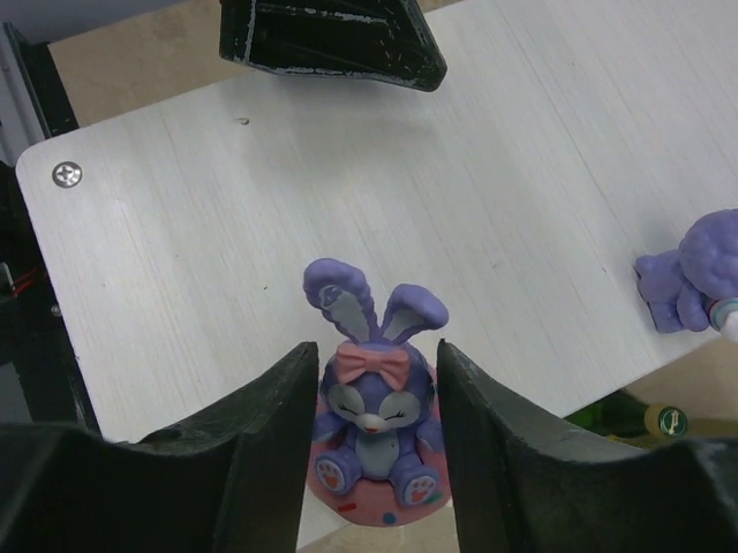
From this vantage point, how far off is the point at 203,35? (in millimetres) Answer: ~588mm
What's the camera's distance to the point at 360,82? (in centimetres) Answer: ~21.1cm
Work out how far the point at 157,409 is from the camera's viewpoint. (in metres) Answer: ~0.178m
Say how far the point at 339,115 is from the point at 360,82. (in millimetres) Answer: ~20mm
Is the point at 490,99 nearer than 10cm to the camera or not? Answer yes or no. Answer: no
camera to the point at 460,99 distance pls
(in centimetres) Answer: ~21.4cm
